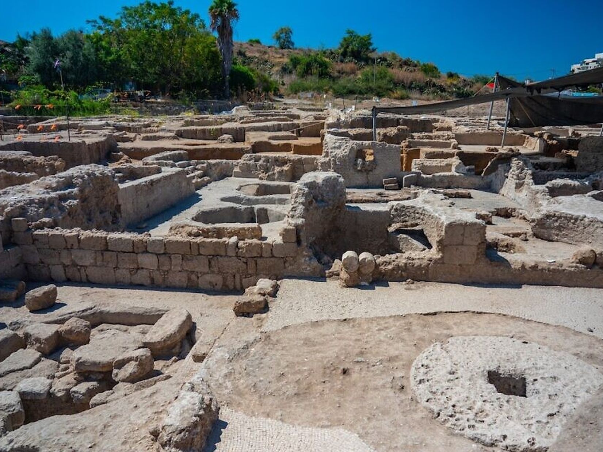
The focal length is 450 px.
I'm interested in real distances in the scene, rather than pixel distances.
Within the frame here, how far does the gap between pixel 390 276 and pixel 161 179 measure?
6.69 metres

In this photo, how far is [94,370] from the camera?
5475 mm

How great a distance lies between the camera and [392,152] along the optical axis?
532 inches

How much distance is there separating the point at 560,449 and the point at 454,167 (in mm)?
11462

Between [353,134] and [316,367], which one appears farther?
[353,134]

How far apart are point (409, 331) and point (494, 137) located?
1570cm

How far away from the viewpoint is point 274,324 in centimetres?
597

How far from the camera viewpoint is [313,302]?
6.55 meters

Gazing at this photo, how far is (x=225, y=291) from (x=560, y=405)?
5.09m

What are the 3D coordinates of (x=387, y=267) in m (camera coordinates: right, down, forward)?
(1.40, 0.67, 7.22)

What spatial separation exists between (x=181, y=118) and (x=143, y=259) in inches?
863

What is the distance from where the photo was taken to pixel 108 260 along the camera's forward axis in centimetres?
771

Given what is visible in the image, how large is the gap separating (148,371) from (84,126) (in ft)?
65.9

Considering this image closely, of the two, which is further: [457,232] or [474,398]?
[457,232]

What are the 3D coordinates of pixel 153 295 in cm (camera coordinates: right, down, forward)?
(-241, 113, 747)

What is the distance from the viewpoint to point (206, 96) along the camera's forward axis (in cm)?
3983

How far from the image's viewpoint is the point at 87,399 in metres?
5.18

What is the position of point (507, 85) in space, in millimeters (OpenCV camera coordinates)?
(8539, -5829, 18304)

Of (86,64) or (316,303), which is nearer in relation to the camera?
(316,303)

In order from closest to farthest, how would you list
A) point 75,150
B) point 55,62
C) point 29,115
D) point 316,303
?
1. point 316,303
2. point 75,150
3. point 29,115
4. point 55,62

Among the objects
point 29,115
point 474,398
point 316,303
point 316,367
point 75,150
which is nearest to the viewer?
point 474,398

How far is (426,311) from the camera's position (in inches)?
242

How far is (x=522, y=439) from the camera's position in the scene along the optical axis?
3.69 meters
